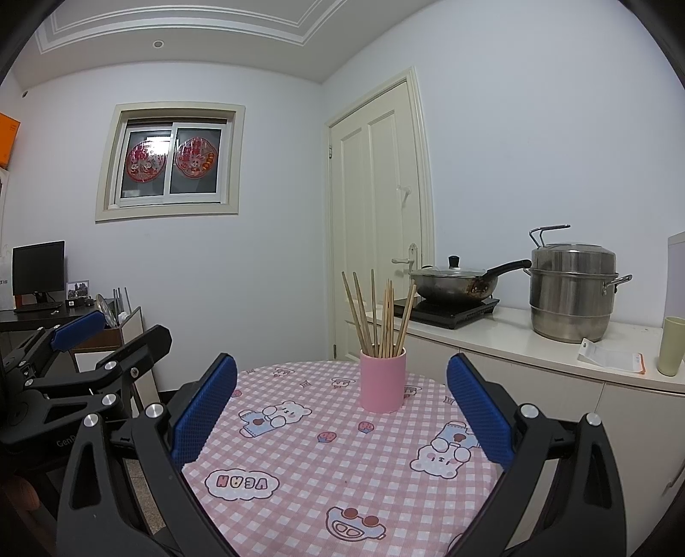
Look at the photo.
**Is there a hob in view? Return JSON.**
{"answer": true}

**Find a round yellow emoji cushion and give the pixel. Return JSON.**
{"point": null}

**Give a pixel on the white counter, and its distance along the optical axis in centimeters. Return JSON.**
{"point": [535, 347], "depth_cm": 47.2}

